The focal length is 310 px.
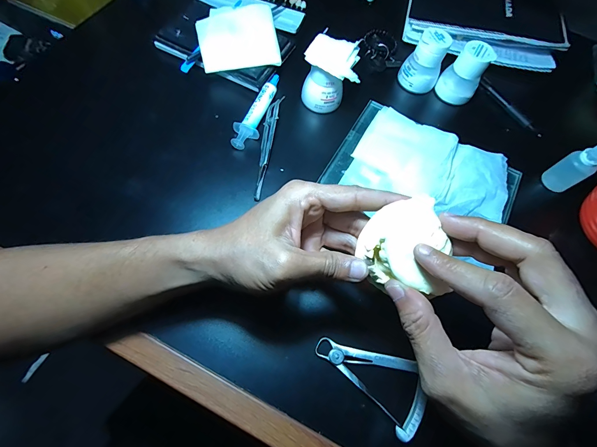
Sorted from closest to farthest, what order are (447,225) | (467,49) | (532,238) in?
(532,238)
(447,225)
(467,49)

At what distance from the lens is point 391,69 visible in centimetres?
42.3

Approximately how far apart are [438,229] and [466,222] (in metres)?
0.017

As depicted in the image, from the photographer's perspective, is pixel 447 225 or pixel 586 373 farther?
pixel 447 225

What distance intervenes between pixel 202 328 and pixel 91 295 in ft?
0.306

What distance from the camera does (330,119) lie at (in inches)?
16.61

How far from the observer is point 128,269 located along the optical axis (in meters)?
0.220

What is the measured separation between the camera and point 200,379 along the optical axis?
0.838 feet

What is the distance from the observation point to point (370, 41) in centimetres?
43.5

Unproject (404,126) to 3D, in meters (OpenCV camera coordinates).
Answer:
(0.125, -0.114, 0.364)

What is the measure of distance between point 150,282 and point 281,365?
13.2 centimetres

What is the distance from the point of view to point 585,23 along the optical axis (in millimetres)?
454

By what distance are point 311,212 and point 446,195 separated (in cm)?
17.7

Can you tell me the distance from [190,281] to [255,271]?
0.056 metres

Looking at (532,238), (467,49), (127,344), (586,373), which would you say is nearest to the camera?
(586,373)

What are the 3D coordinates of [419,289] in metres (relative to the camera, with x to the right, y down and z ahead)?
(0.076, 0.041, 0.193)

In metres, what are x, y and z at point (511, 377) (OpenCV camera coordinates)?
(0.106, 0.077, 0.154)

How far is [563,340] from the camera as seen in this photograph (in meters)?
0.138

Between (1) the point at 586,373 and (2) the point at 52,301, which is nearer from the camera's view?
(1) the point at 586,373

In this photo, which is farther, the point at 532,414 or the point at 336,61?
the point at 336,61

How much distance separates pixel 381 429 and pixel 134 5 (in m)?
0.608

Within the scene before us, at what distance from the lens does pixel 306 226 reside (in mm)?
245

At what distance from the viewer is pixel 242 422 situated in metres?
0.247
